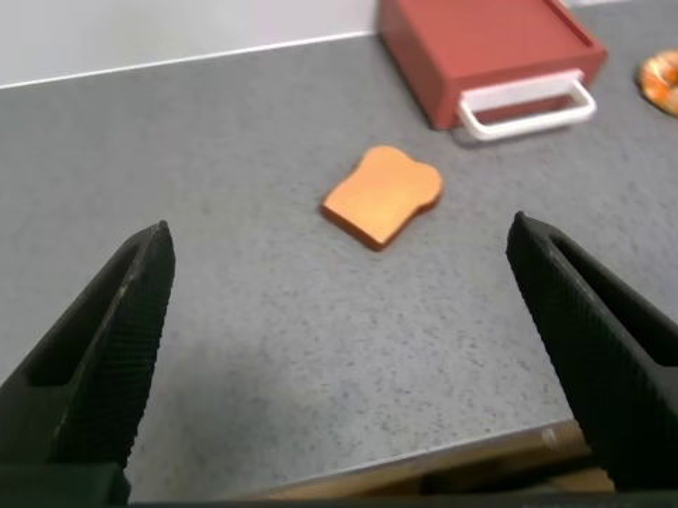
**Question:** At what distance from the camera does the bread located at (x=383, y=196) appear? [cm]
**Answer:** 48

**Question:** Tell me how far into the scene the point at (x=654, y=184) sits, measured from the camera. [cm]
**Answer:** 53

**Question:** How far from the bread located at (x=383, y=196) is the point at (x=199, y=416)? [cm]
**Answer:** 28

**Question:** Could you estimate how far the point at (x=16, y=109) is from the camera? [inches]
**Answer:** 22

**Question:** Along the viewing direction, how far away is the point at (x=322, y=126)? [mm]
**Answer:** 565

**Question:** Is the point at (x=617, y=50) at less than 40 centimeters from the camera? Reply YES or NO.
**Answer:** NO

